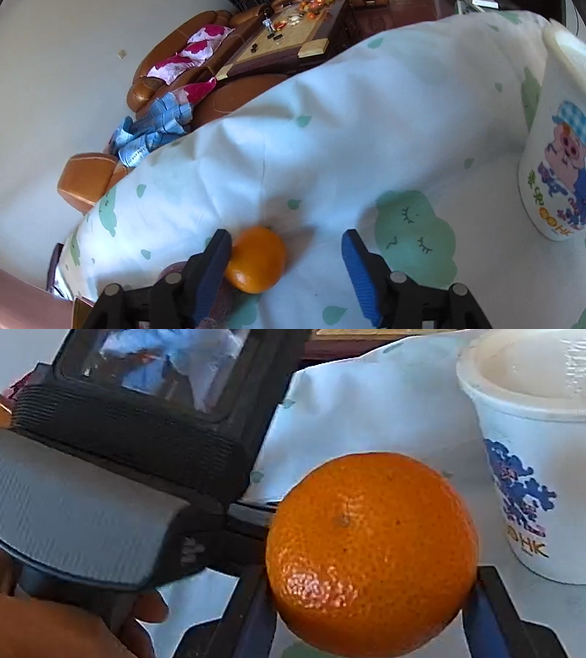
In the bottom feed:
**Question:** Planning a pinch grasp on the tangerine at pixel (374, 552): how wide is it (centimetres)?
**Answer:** 4.5

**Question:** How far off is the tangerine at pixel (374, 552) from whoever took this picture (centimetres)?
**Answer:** 10.0

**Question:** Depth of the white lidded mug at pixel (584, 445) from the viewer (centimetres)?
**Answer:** 17.1

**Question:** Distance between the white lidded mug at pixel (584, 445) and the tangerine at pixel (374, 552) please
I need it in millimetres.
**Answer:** 104

